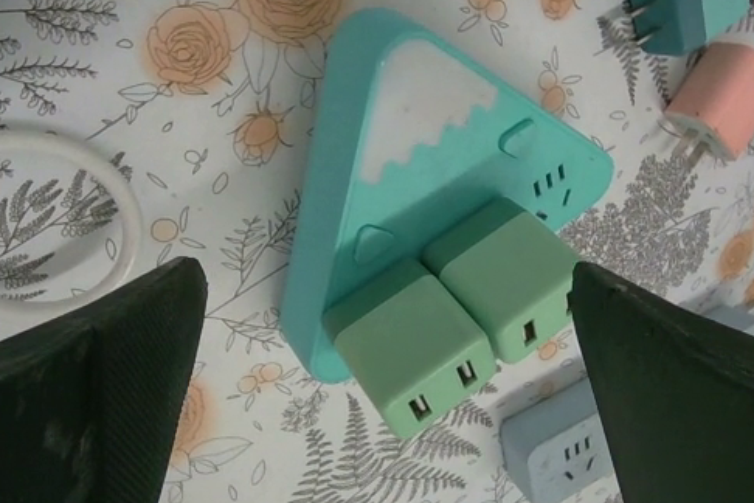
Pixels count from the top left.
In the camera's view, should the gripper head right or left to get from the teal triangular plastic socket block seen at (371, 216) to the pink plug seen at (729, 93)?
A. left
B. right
B
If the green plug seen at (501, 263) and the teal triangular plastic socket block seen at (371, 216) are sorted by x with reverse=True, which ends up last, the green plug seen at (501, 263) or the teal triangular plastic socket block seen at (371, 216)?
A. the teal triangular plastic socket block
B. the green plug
A
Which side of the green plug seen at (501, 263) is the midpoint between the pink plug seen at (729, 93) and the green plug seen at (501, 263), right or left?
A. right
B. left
A
